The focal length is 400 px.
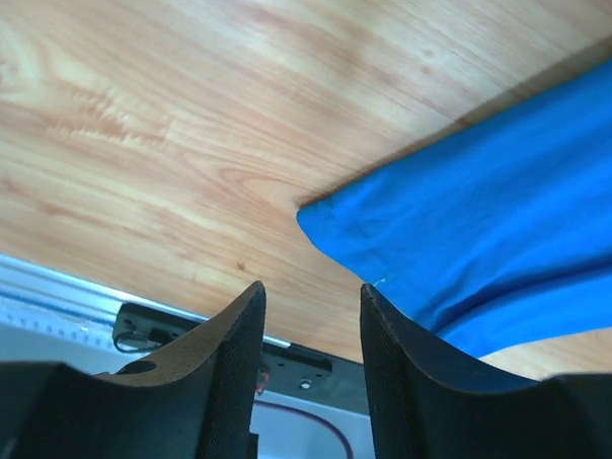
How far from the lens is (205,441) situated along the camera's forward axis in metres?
0.065

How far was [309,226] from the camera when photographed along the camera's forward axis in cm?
23.0

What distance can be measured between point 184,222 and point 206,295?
0.087 meters

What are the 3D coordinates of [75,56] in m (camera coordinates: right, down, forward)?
(-0.097, -0.073, 0.168)

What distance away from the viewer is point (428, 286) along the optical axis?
260 millimetres

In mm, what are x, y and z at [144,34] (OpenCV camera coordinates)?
(-64, -77, 158)

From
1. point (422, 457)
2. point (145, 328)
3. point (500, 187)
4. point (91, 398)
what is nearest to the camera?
point (91, 398)

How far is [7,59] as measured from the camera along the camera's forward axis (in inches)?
6.79

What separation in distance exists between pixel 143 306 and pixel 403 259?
221 mm

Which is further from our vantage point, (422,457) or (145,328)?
(145,328)

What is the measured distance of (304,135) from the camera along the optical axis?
186 mm

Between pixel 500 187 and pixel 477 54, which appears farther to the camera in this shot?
pixel 500 187

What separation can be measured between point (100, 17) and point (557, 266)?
10.48 inches

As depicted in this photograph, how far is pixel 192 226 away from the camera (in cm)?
24.7

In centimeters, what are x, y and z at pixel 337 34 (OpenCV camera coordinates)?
(1.2, -7.3, 15.0)

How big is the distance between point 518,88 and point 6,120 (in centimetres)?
23.7

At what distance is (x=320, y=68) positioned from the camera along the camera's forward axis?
16.1cm

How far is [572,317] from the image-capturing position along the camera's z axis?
0.267 meters

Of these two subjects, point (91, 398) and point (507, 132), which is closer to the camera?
point (91, 398)

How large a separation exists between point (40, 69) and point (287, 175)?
0.390 ft

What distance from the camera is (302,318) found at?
1.063 feet

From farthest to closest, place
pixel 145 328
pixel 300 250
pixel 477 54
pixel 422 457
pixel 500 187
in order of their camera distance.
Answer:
pixel 145 328 > pixel 300 250 > pixel 500 187 > pixel 477 54 > pixel 422 457

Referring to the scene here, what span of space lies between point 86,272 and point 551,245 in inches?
12.55
